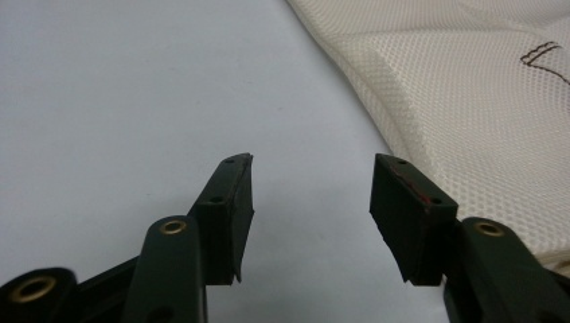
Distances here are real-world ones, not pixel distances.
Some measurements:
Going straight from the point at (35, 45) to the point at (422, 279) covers 10.6 inches.
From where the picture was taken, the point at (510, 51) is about 9.5 inches away.
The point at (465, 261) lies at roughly 2.5 inches from the camera.
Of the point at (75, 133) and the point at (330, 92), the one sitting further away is the point at (330, 92).
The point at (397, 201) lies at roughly 3.4 inches from the camera.
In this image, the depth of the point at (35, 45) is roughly 8.0 inches.
